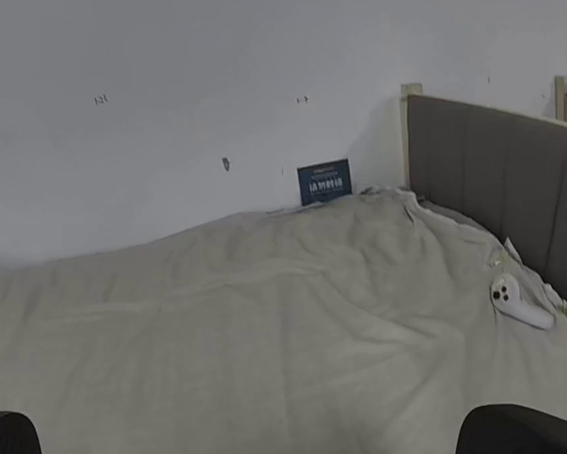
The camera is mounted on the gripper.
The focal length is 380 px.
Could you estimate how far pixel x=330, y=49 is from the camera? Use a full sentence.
The distance from the camera to pixel x=330, y=49 is 1.087 m.
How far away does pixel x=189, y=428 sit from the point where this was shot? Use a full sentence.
Relative to the camera, pixel x=189, y=428 sits at a depth of 0.479 m.
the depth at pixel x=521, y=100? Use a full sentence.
The z-distance from the camera to pixel x=521, y=100 is 1.274 m.
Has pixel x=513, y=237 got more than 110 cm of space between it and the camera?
no
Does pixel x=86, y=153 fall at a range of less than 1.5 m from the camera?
yes
